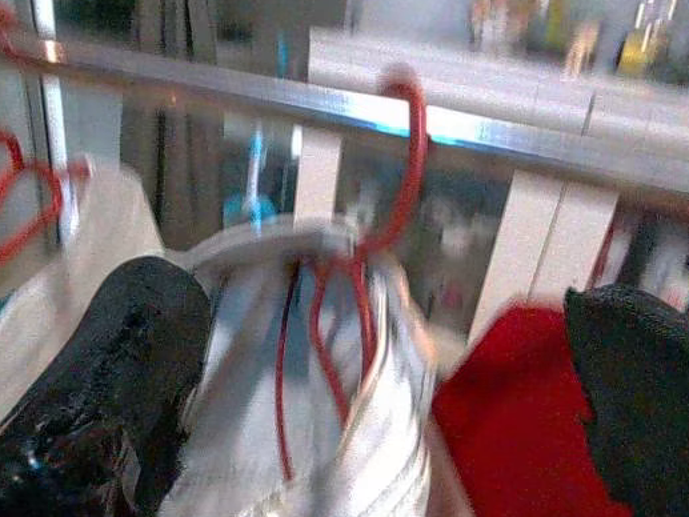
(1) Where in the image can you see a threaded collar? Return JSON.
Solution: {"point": null}
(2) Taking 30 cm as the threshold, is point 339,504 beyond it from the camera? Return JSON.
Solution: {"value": false}
